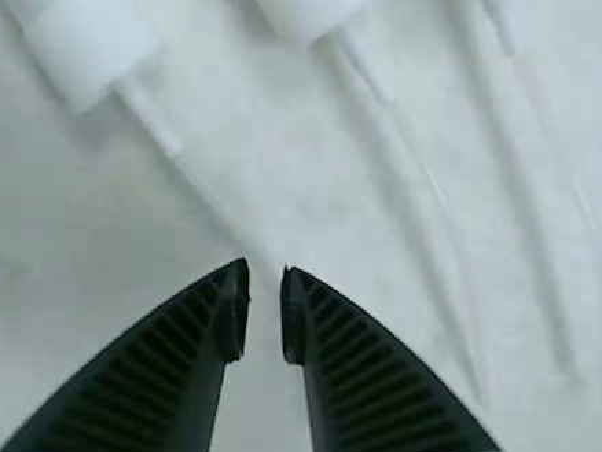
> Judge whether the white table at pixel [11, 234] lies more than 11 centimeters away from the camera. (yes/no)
yes
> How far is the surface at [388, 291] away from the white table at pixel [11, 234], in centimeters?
Around 9.4 centimeters, point to point.
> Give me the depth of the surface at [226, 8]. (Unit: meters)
Around 0.133 meters.
